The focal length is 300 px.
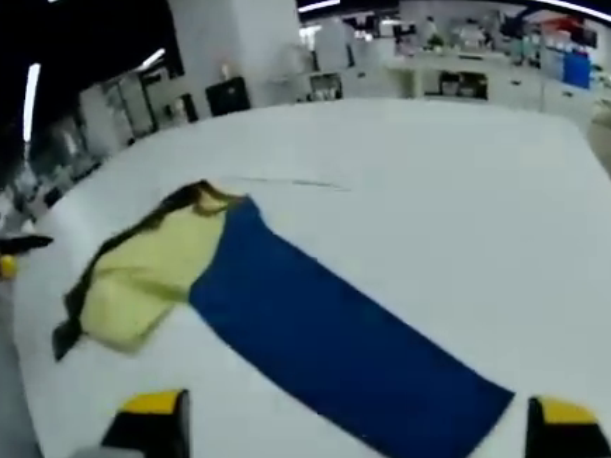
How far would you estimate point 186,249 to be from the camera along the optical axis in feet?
1.319

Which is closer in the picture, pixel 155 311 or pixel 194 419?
pixel 194 419

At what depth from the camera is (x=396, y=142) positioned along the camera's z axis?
0.565m

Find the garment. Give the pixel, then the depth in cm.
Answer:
(298, 305), 27.3 cm

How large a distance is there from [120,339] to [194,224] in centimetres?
23.0

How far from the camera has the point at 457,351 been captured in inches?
7.61

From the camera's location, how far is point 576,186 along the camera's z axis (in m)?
0.326

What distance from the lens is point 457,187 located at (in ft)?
1.260

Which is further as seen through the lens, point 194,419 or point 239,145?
point 239,145

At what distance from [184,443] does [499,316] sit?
9.70 inches

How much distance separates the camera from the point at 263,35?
2586 mm

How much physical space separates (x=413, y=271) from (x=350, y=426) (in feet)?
0.535

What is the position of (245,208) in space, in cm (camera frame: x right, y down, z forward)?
(-9.4, -3.2, 45.0)

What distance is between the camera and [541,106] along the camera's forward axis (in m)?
1.443

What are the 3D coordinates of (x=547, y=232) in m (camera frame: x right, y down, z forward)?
(0.285, -0.004, 0.266)

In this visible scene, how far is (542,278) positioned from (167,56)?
155.91 inches

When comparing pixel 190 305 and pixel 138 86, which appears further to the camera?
pixel 138 86

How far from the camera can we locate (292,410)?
0.629 ft
